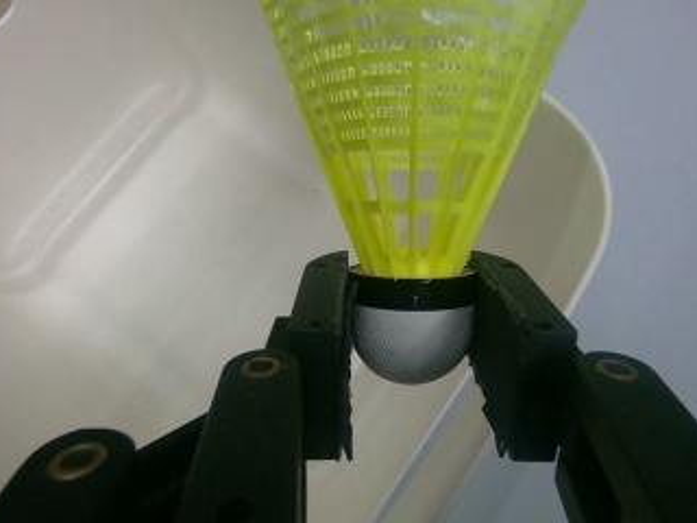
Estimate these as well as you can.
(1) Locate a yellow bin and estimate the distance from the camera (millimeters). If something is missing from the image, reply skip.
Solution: skip
(2) what's the real distance the surface at 112,225 to the surface at 691,336
Use millimeters. A rough figure will do.
Solution: 338 mm.
(3) How far is the surface at 164,306 from where the picture was taken (millimeters)? A rough figure will do.
Solution: 271 mm.
(4) What's the depth of the open white bin at 70,219 in this frame (millimeters)? A rough figure will do. If something is missing from the image, reply skip.
Solution: 281 mm.
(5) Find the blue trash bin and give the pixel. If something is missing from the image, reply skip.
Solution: skip
